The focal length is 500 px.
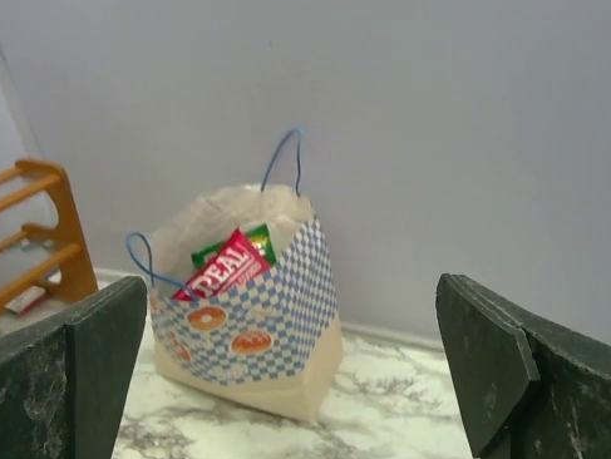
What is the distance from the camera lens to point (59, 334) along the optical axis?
3.88 inches

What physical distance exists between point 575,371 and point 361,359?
0.80 m

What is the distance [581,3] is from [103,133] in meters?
0.79

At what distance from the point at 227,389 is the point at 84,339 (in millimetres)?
630

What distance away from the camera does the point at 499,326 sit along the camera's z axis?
0.334 ft

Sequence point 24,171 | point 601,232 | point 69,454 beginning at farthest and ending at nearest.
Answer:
point 24,171, point 601,232, point 69,454

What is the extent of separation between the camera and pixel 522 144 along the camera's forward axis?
0.68 meters

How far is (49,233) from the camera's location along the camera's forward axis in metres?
0.88

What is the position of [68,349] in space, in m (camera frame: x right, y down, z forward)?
(-0.048, 0.024, 0.101)

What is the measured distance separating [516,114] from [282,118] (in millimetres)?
344

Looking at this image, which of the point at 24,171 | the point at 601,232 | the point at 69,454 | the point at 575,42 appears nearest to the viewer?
the point at 69,454

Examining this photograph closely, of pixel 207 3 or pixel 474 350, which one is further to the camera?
pixel 207 3

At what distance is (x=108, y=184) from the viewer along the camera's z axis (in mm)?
979

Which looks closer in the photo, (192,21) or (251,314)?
(251,314)

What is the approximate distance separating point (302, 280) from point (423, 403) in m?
0.29

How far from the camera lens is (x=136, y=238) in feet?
3.35

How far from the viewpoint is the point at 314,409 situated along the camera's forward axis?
0.73m

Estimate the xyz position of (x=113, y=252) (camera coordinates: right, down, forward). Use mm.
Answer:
(-414, 50, 1072)

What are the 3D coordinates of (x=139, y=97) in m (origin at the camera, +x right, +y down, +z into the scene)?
(-0.286, -0.229, 0.853)

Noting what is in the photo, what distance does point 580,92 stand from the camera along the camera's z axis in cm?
62.1

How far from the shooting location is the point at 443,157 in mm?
723

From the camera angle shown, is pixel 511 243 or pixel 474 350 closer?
pixel 474 350

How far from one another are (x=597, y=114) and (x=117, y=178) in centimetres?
81.8
